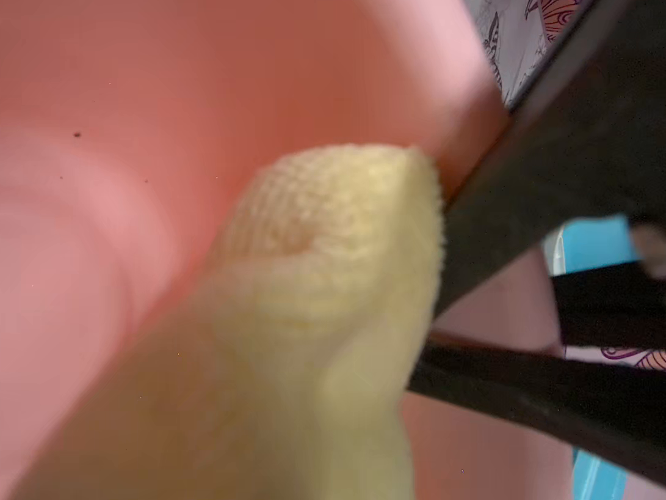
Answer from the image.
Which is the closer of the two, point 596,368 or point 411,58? Point 411,58
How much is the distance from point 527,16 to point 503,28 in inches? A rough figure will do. 3 inches
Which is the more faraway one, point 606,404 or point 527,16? Point 527,16
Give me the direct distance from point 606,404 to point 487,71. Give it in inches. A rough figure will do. 2 inches
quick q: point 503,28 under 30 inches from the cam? Yes
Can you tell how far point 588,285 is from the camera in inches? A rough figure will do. 4 inches
